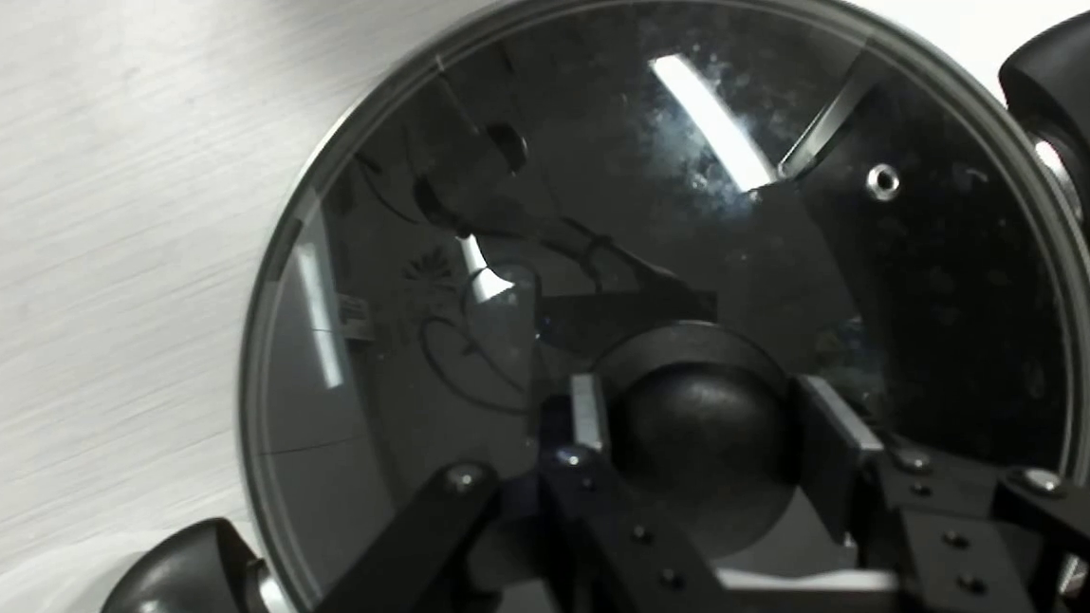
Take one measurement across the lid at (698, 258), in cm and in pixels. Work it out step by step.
Physical span ≈ 23.1 cm
Endpoints: (248, 332), (1059, 200)
Span in the image = √((1059 − 248)² + (332 − 200)²) = 822 px
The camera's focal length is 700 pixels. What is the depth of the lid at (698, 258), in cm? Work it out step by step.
Distance = focal length × physical span ÷ span in the image = 700 × 23.1 ÷ 822 = 19.7 cm
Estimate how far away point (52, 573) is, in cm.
31.7
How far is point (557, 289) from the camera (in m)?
0.201
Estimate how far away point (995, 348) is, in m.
0.199
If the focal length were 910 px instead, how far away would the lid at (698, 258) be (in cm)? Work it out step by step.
Distance = focal length × physical span ÷ span in the image = 910 × 23.1 ÷ 822 = 25.6 cm
